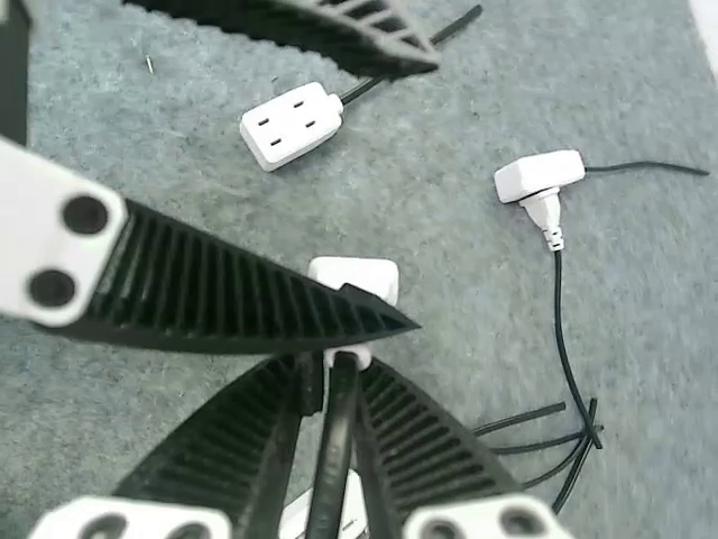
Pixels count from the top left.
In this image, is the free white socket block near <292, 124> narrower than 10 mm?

no

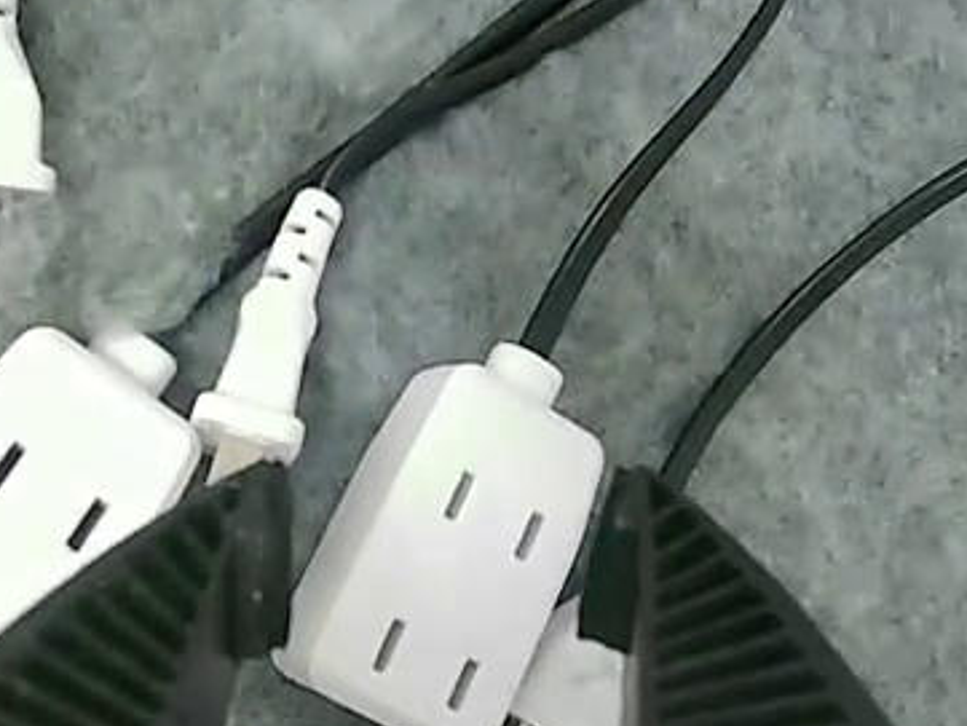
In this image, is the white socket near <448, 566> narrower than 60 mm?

yes

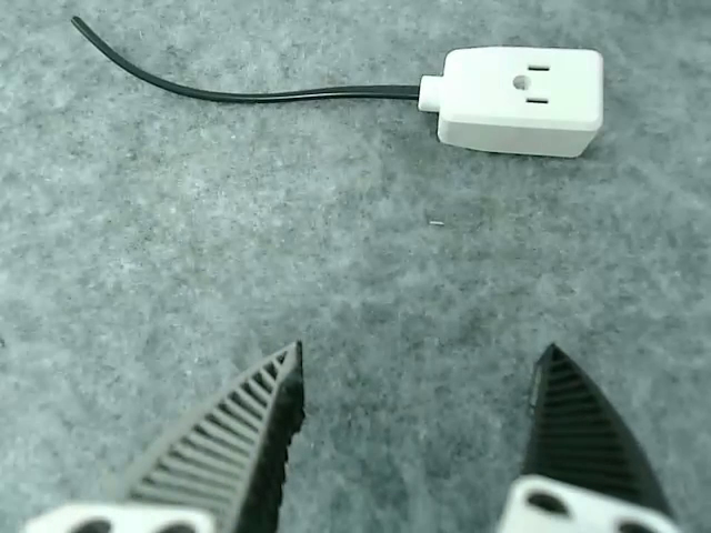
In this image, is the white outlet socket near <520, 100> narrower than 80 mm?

yes

